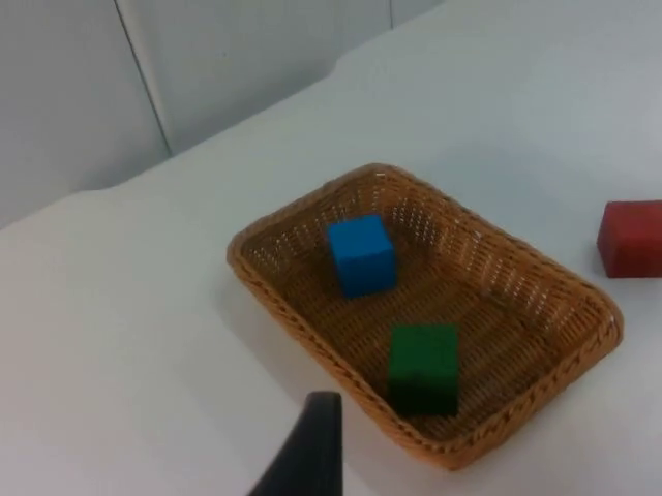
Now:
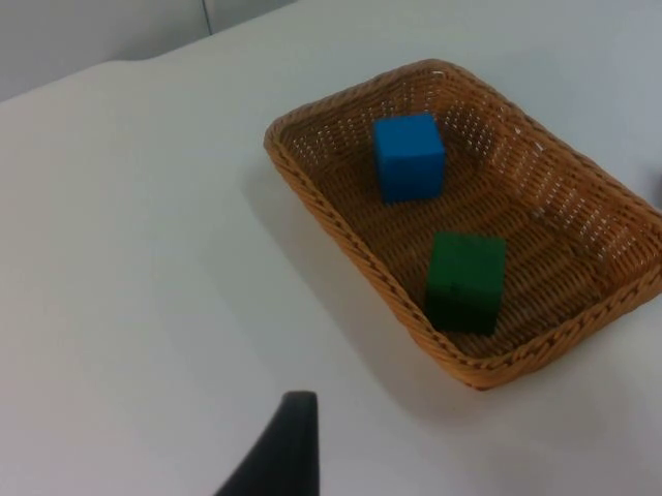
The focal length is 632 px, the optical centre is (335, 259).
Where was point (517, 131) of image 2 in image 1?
[456, 222]
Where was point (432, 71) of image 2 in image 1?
[375, 174]
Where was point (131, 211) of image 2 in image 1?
[107, 334]
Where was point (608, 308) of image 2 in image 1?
[555, 379]
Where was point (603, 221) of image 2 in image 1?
[544, 296]
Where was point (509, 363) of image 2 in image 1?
[471, 443]
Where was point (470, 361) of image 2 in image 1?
[434, 445]
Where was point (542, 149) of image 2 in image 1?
[480, 236]
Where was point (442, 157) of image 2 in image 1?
[391, 253]
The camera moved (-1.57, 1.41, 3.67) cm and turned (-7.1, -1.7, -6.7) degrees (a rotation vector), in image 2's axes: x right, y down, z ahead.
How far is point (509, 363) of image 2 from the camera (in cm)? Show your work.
In image 1: (471, 443)
Lens distortion: small
Without the rotation = (471, 443) rotated by (7.1, 1.7, 6.7) degrees = (469, 377)
Parallax in x = 469 − 509 = -40 px
Pixels from centre = 469 − 335 = 134 px
Depth = (focal length × move right − pixels from centre × move ahead) / parallax = (632 × (-1.57) − 134 × 3.67) / (-40) = (-992.24 − 491.78) / (-40) = -1484.02 / (-40) = 37.1 cm
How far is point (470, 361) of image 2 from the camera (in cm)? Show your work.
In image 1: (434, 445)
Lens distortion: small
Without the rotation = (434, 445) rotated by (7.1, 1.7, 6.7) degrees = (433, 374)
Parallax in x = 433 − 470 = -37 px
Pixels from centre = 433 − 335 = 98 px
Depth = (focal length × move right − pixels from centre × move ahead) / parallax = (632 × (-1.57) − 98 × 3.67) / (-37) = (-992.24 − 359.66) / (-37) = -1351.9 / (-37) = 36.5 cm
